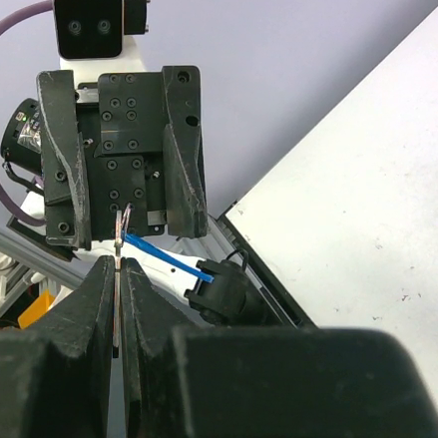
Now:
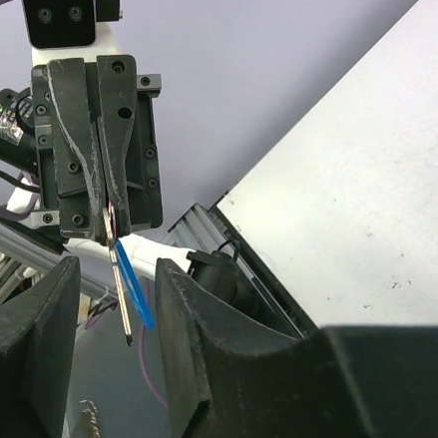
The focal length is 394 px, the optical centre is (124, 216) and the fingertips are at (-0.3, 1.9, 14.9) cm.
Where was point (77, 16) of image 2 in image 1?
[105, 29]
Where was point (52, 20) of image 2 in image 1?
[81, 32]
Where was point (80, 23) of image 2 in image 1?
[108, 36]
